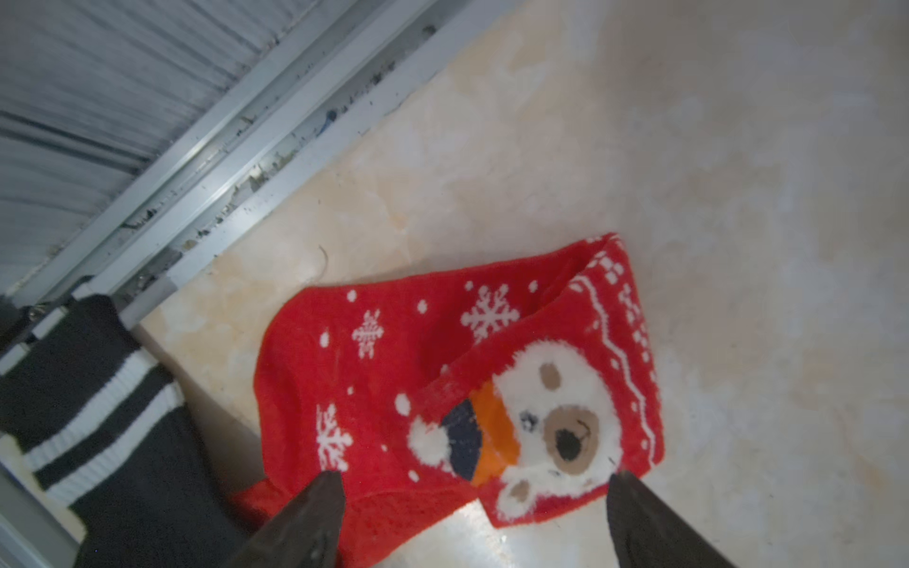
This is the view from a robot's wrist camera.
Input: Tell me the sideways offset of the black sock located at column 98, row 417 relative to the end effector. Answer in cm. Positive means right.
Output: -15.7
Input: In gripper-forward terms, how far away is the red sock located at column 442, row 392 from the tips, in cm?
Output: 1.7
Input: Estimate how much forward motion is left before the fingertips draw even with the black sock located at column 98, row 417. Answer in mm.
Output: 38
